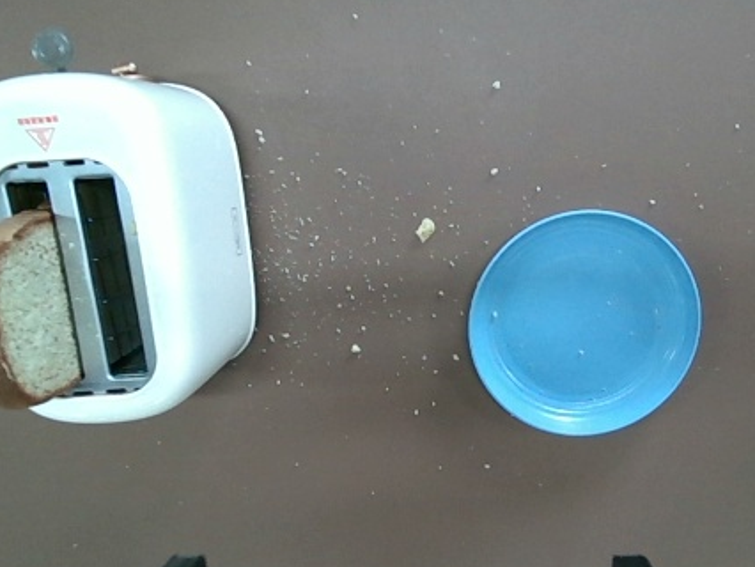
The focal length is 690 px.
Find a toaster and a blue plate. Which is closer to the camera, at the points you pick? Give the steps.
Toaster: at (128, 156), depth ≈ 41.0 cm
Blue plate: at (585, 310), depth ≈ 59.6 cm
Compare the depths: 41.0 < 59.6
Answer: toaster
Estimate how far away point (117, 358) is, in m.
0.457
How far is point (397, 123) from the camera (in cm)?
56.3
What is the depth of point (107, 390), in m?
0.447
